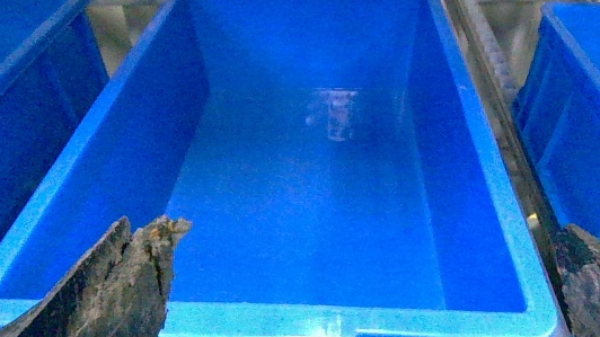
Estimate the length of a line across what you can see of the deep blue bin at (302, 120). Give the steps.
Physical size ~ 34.9 cm
Edge pixels: (38, 190), (511, 190)
Size in the image = 511 - 38 = 473 px
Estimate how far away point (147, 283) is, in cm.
8.8
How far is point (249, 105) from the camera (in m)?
0.705
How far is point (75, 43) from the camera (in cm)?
59.9
